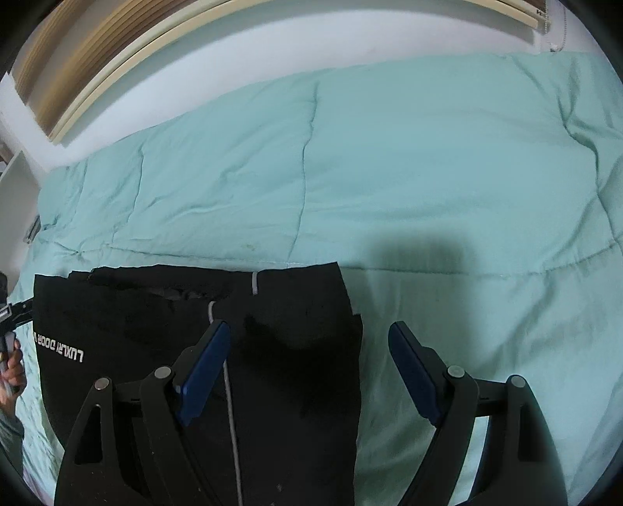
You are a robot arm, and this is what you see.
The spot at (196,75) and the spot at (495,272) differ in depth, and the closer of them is the spot at (495,272).
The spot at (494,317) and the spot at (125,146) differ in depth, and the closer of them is the spot at (494,317).
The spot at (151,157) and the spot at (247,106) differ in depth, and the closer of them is the spot at (247,106).
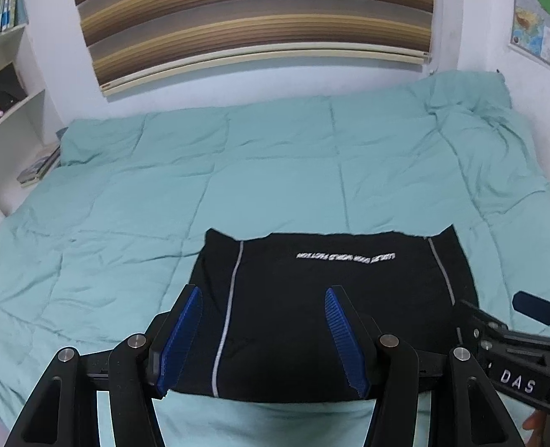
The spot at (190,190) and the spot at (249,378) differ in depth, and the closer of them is the spot at (249,378).
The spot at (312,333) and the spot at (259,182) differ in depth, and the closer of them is the spot at (312,333).
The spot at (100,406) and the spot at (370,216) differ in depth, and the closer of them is the spot at (100,406).
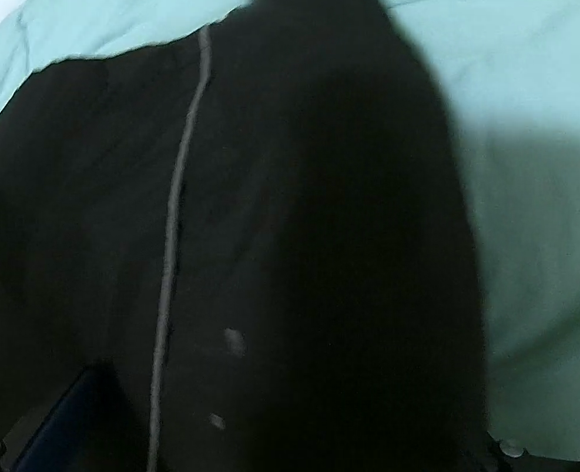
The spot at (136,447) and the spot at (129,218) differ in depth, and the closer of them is the spot at (136,447).
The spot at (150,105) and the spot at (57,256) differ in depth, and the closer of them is the spot at (57,256).
